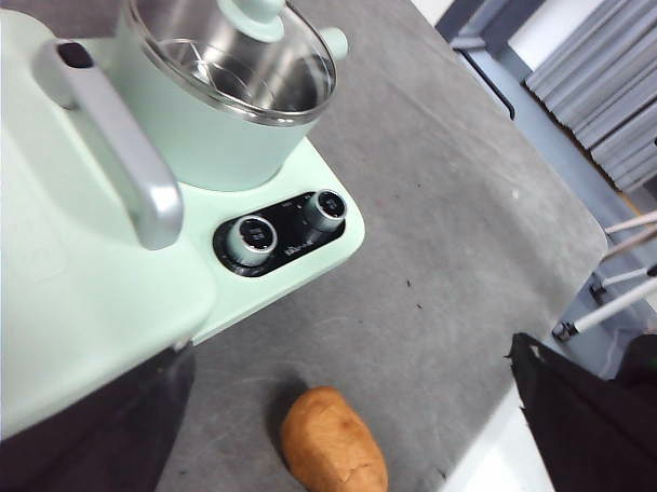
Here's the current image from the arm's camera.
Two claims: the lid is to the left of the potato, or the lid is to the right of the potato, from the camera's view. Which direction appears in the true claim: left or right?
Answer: Left
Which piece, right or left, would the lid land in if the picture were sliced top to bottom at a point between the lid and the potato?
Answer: Left
